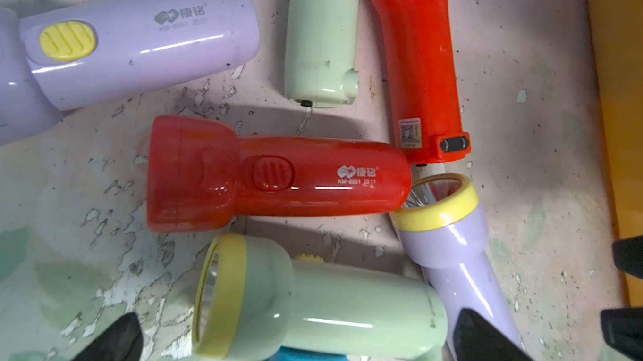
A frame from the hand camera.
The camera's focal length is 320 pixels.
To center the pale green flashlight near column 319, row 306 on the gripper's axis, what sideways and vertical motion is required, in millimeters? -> Right 9 millimeters, down 35 millimeters.
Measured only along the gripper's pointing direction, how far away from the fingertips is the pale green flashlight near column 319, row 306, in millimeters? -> 28 millimeters.
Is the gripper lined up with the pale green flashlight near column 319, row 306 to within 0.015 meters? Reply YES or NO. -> NO.
